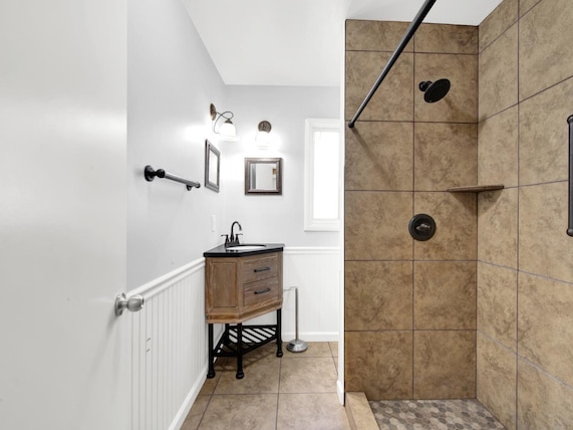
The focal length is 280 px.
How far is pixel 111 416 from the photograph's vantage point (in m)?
0.73

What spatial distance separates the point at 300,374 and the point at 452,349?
1.07 meters

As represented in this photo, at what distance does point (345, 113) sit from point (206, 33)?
1.15 meters

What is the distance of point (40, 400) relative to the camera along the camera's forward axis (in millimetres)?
507

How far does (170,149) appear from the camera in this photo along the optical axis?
4.91ft

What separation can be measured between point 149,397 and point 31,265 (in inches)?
42.3

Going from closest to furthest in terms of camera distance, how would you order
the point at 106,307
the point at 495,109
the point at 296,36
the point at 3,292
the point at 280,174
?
the point at 3,292, the point at 106,307, the point at 495,109, the point at 296,36, the point at 280,174

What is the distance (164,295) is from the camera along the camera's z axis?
142 cm

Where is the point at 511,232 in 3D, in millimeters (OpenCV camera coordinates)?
(1143, 88, 1363)

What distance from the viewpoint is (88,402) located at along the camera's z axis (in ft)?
2.08

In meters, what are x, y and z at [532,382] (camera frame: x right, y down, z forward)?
(1.13, 0.76, 1.23)

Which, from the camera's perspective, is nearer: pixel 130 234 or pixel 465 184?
pixel 130 234

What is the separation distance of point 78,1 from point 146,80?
0.68 m

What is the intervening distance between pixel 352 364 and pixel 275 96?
7.73 feet

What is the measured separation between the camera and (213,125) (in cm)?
231

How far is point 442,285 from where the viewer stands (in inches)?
64.1

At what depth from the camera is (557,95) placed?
3.67 feet

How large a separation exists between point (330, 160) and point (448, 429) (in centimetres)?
216

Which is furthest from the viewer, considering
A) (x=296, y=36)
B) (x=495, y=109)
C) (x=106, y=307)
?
(x=296, y=36)

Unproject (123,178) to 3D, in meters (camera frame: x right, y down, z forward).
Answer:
(-0.47, -0.11, 0.81)

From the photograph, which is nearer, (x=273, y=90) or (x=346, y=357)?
(x=346, y=357)

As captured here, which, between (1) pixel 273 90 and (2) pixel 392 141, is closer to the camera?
(2) pixel 392 141

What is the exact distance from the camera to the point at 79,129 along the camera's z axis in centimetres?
61
